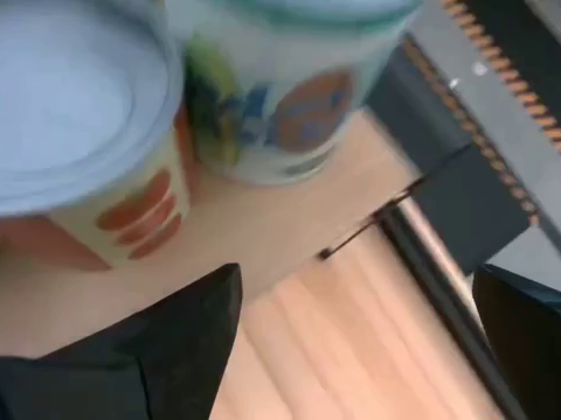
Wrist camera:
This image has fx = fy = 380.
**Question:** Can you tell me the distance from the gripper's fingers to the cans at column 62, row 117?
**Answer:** ~85 millimeters

